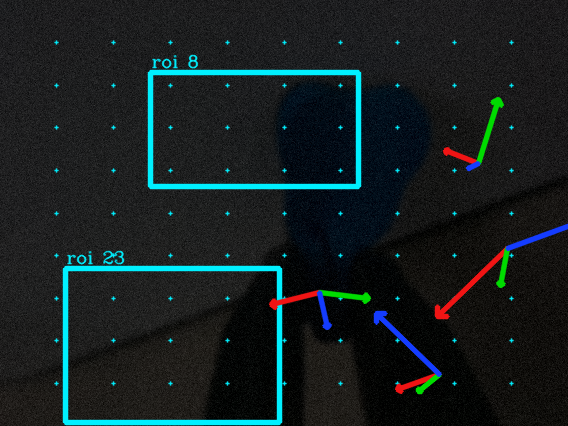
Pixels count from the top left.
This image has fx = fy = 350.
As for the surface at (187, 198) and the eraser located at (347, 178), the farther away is the surface at (187, 198).
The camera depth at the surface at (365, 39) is 83 millimetres.
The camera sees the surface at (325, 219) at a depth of 83 millimetres.
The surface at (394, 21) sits 80 millimetres from the camera.
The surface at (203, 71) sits 87 millimetres from the camera.
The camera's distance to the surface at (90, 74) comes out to 86 millimetres.
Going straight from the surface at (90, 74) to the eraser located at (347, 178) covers 69 millimetres.
